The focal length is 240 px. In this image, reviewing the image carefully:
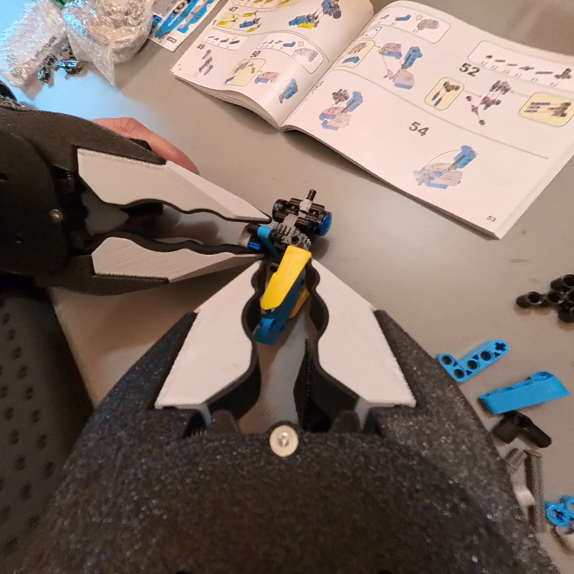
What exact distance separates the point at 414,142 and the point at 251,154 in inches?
5.14

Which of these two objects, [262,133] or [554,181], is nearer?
[554,181]

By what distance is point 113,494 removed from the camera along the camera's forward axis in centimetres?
4.4

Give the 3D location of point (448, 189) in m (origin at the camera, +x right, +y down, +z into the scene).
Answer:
(0.104, -0.062, 0.155)

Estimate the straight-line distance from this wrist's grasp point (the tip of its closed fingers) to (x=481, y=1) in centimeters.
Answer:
25.3

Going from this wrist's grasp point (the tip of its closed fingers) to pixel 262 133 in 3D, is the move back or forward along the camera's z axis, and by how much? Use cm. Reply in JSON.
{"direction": "forward", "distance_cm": 6.5}

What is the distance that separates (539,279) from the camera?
0.131m

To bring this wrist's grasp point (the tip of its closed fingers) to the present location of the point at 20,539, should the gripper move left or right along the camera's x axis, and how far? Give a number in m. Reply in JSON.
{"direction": "left", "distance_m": 0.178}

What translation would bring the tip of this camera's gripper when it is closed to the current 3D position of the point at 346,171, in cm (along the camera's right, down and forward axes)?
(4.6, -7.2, 3.1)

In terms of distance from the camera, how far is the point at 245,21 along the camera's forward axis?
0.255 m

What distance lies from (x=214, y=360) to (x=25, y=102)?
22.94 inches

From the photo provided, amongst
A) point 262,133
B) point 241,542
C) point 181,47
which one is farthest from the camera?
point 181,47

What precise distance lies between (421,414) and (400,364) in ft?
0.050

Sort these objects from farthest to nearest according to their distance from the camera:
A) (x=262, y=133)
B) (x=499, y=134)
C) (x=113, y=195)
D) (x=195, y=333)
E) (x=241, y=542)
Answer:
1. (x=262, y=133)
2. (x=499, y=134)
3. (x=113, y=195)
4. (x=195, y=333)
5. (x=241, y=542)

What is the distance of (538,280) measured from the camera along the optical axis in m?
0.131

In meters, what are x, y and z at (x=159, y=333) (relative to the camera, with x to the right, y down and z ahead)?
(-0.104, 0.038, 0.196)

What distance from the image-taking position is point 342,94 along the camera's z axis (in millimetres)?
184

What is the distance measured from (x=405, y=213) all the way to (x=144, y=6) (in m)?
0.380

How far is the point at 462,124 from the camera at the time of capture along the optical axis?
0.531 feet

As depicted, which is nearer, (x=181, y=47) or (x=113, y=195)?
(x=113, y=195)

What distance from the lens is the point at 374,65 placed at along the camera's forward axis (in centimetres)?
18.2

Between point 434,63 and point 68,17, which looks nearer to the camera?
point 434,63

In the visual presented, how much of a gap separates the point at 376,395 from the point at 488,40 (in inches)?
10.04

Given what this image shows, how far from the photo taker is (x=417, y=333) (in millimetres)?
142

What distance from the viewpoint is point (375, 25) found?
0.191m

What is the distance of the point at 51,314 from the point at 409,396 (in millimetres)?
313

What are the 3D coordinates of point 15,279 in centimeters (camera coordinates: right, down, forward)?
(-27.5, -0.7, 24.4)
